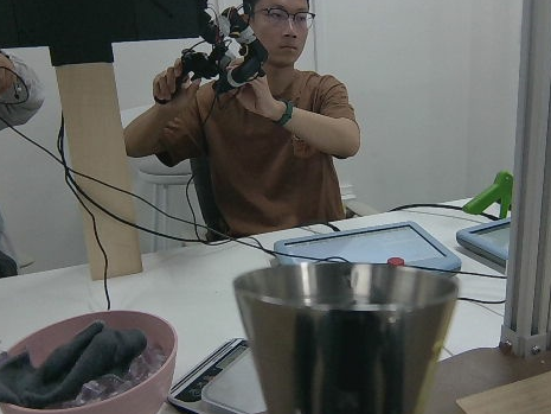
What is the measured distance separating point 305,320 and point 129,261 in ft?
2.962

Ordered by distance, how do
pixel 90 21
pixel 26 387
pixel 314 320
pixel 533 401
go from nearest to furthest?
pixel 314 320 < pixel 533 401 < pixel 26 387 < pixel 90 21

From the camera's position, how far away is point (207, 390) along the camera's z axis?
66.3 centimetres

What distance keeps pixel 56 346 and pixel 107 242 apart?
0.368 metres

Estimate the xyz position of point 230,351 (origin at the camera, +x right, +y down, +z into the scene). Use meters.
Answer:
(-0.059, 0.192, 0.741)

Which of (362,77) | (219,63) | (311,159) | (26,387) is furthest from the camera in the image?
(362,77)

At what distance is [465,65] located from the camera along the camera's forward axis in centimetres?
271.7

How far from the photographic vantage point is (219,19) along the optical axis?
40.93 inches

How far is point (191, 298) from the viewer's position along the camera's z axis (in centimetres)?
95.3

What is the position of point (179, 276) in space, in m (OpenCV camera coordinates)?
(-0.178, 0.129, 1.035)

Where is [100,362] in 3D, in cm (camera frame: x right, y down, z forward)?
(-18.9, 16.7, 60.6)

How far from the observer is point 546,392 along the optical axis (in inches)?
18.73

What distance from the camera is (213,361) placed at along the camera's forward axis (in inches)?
28.57

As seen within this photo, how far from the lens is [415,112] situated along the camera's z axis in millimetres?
2704

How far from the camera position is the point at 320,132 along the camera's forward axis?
1.393m

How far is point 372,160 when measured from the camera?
8.849 ft

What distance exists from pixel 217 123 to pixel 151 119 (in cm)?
26.1

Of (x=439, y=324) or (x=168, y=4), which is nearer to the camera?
(x=439, y=324)

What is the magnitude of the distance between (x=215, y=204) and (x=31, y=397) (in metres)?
1.059

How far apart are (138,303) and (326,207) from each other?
748 millimetres

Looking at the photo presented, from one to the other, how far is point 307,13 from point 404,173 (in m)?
1.445

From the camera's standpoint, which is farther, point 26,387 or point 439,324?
point 26,387

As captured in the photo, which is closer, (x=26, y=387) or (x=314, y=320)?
(x=314, y=320)
